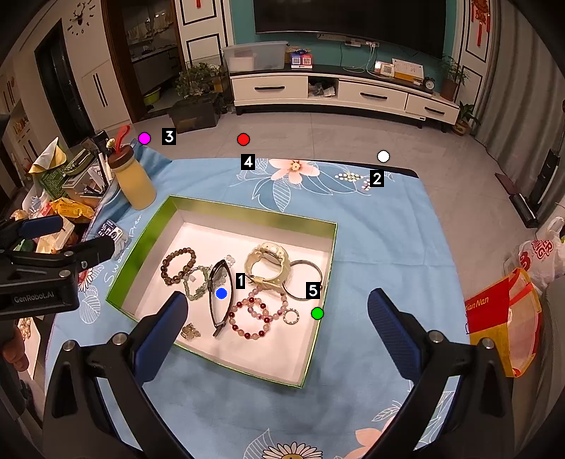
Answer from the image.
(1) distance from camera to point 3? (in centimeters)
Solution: ~165.3 centimetres
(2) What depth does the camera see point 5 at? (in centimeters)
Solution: ~27.4 centimetres
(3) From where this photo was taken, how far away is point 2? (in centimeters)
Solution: ~126.5 centimetres
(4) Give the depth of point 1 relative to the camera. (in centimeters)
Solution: ~30.2 centimetres
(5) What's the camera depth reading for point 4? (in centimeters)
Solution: ~142.3 centimetres
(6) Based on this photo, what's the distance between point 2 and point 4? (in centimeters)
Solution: ~96.8 centimetres
